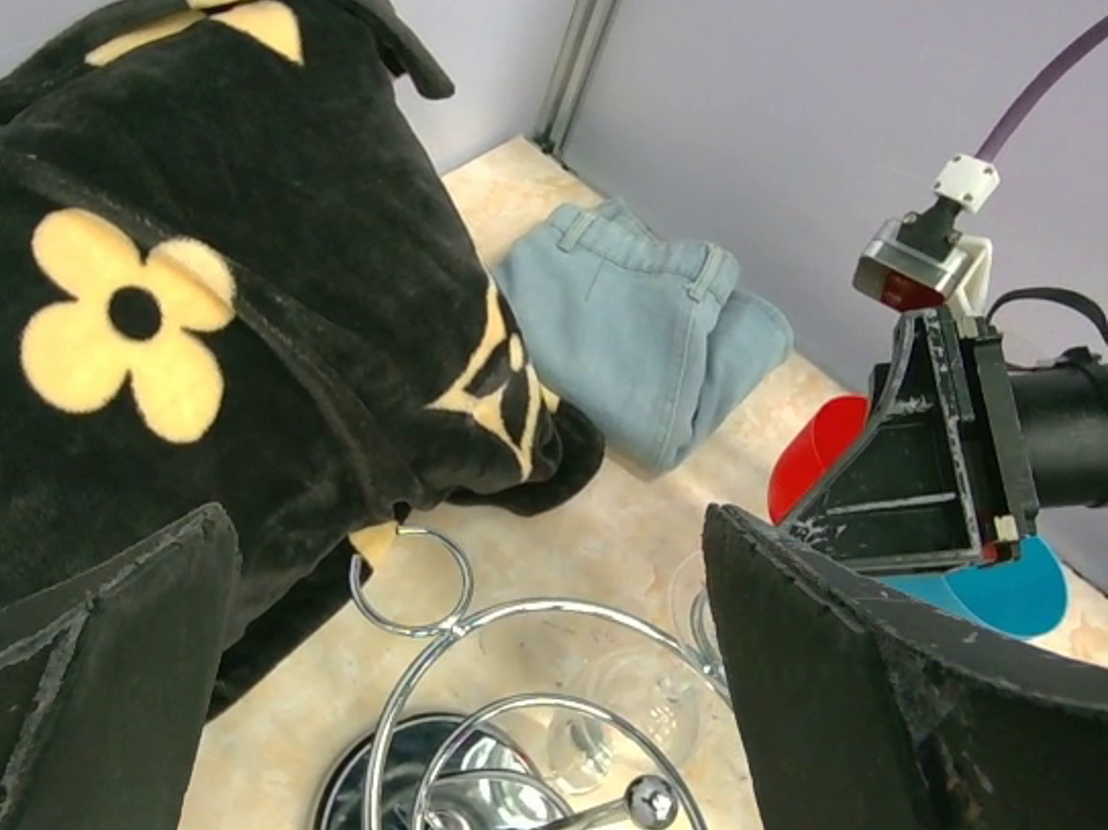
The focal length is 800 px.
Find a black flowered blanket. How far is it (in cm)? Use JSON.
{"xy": [139, 282], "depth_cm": 35.0}
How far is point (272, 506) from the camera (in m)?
0.41
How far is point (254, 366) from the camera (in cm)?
37.7
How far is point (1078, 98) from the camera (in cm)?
54.5
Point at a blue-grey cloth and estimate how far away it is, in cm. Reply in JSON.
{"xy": [643, 333], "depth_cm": 66.4}
